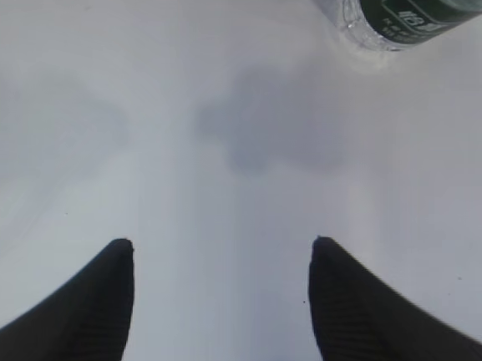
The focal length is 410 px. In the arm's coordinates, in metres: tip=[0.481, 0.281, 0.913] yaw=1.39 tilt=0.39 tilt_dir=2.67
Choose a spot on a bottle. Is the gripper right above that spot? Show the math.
Bottle: pixel (393, 10)
Going straight down, the gripper lands at: (193, 210)
Gap right in the image: about 0.100 m
Gap up in the image: about 0.110 m
Image right, in the arm's axes = (cos(yaw), sin(yaw)) = (cos(1.39), sin(1.39)) = (0.180, 0.984)
Image up, in the arm's axes = (-sin(yaw), cos(yaw)) = (-0.984, 0.180)
Move = gap right * image right + gap up * image up = 0.100 * (0.180, 0.984) + 0.110 * (-0.984, 0.180) = (-0.090, 0.118) m
Target = tip + move = (0.481, 0.281) + (-0.090, 0.118) = (0.391, 0.399) m
Distance to move = sqrt((-0.090)^2 + 0.118^2) = 0.148 m
Lined up (within 0.02 m)? 0.148 >= 0.02, so no
